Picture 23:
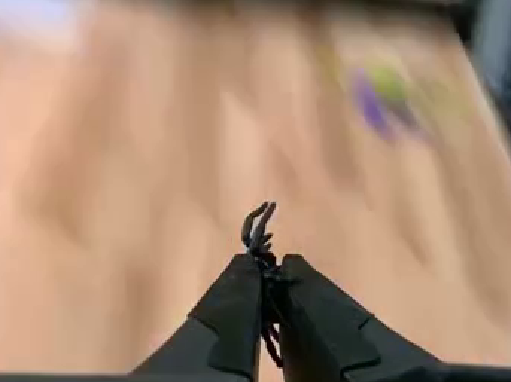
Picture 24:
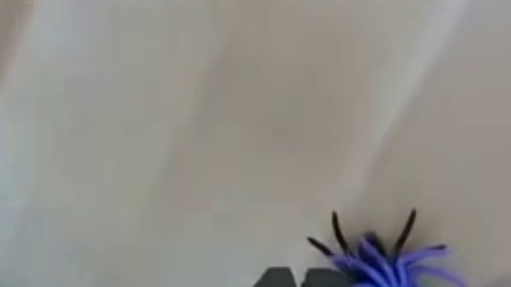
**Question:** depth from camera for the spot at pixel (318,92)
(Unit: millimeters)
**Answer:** 141mm

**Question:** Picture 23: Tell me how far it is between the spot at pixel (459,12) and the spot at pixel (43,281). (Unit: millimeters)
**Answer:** 621mm

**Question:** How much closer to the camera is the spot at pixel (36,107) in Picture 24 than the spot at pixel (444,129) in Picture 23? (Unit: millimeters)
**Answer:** 413mm

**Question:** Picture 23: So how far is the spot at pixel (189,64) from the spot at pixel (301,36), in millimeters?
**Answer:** 158mm

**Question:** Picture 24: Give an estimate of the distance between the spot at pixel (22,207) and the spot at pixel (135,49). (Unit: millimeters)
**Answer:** 48mm

